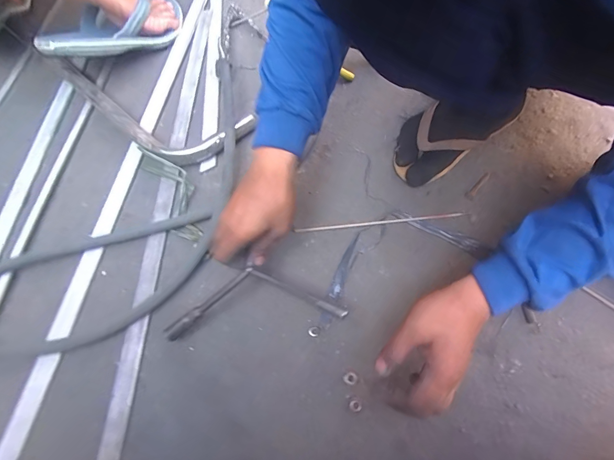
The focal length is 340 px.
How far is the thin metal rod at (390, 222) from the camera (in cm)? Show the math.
Edge pixels: (294, 231), (464, 213)
Actual span ≈ 24.7 cm
Span in the image = √((464 − 294)² + (231 − 213)²) = 171 px
Depth = focal length × actual span ÷ span in the image = 340 × 24.7 ÷ 171 = 49.1 cm
